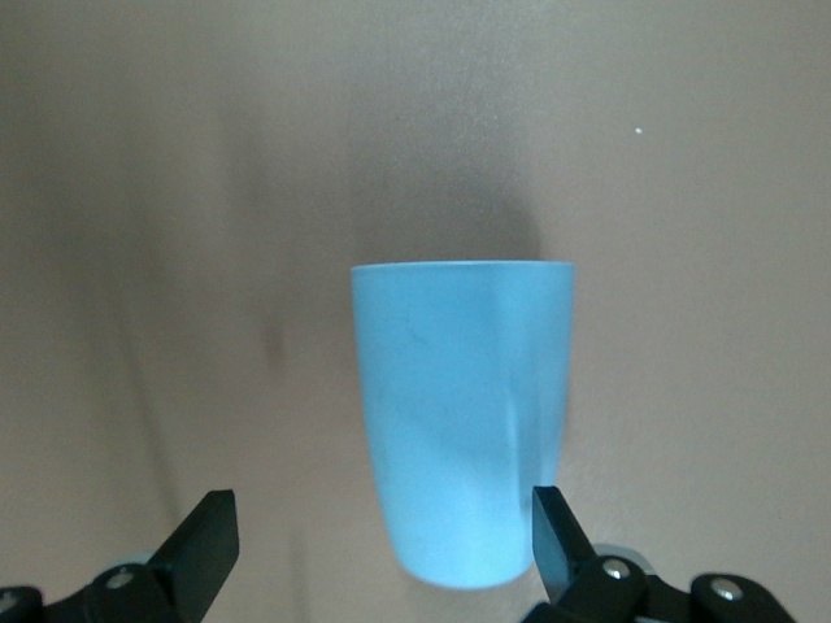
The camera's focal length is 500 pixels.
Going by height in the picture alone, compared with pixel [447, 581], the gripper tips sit higher.
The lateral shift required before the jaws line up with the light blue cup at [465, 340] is 24 millimetres to the right.
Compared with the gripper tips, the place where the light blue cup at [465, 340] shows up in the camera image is higher.
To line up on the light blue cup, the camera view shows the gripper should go up.
